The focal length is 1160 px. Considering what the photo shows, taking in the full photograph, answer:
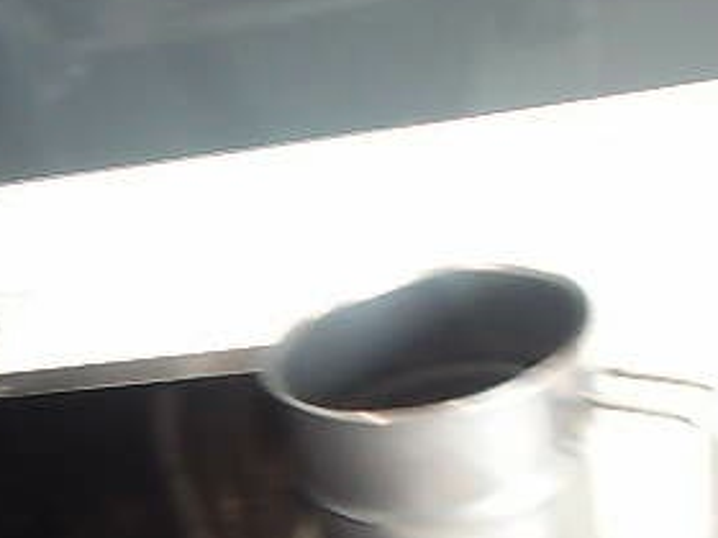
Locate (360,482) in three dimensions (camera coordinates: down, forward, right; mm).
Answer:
(44, 239, 0)

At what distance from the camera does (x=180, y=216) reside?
0.614 metres

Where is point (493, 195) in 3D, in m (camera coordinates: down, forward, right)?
(-0.036, 0.586, 0.067)

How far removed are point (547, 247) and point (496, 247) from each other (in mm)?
26

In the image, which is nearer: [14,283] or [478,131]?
[478,131]

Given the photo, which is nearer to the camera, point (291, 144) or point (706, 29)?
point (706, 29)

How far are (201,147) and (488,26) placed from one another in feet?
0.523

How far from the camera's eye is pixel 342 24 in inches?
22.91

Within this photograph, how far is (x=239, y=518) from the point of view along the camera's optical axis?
517 millimetres

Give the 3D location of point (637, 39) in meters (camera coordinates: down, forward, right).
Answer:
(-0.108, 0.565, 0.131)

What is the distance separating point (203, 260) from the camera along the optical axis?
621 millimetres

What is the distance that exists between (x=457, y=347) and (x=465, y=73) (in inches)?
12.39

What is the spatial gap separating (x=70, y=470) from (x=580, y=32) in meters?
0.314

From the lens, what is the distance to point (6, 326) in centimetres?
59.7

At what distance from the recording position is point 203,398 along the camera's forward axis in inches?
19.58

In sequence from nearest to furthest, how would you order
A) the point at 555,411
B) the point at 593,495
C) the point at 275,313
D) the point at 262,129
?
1. the point at 555,411
2. the point at 593,495
3. the point at 275,313
4. the point at 262,129

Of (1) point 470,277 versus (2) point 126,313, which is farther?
(2) point 126,313

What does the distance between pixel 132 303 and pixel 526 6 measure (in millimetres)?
242

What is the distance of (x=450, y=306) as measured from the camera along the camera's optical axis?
29.0 cm

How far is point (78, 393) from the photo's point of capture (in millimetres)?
507

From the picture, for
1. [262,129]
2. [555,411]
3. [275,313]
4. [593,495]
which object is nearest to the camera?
[555,411]

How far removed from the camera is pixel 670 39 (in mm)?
563

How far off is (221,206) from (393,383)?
1.082 ft
